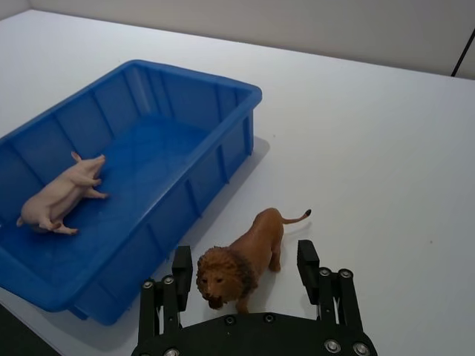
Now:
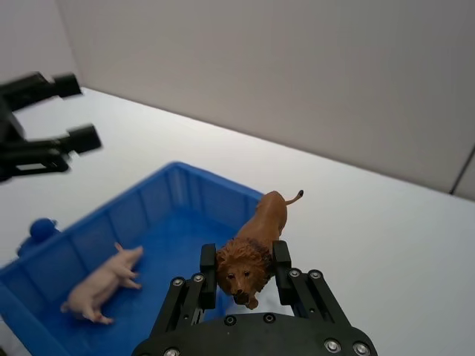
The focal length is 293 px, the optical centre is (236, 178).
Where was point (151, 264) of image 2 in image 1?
[117, 173]
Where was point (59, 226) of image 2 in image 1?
hidden
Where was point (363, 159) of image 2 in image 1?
[350, 51]
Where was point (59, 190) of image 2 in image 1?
[7, 113]
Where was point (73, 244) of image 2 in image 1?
[17, 153]
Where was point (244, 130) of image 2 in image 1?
[216, 35]
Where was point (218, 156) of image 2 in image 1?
[188, 62]
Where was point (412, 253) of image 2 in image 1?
[405, 137]
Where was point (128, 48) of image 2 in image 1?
out of view
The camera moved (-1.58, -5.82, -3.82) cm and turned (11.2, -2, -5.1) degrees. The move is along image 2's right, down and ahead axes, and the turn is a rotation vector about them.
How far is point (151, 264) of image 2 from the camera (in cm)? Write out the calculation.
Match in image 1: (117, 173)
Lens distortion: small
Corrected for the turn = (117, 173) rotated by (-11.2, 2, 5.1) degrees = (126, 220)
Disparity in y = 220 − 264 = -44 px
Pixels from centre = 220 − 178 = 42 px
Depth = (focal length × move down − pixels from centre × move ahead) ÷ disparity = (293 × (-5.82) − 42 × (-3.82)) ÷ (-44) = (-1705.26 − (-160.44)) ÷ (-44) = -1544.82 ÷ (-44) = 35.1 cm
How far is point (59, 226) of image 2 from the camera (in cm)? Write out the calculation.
Match in image 1: hidden, so can't triangulate
Estimated depth ≈ 41.5 cm
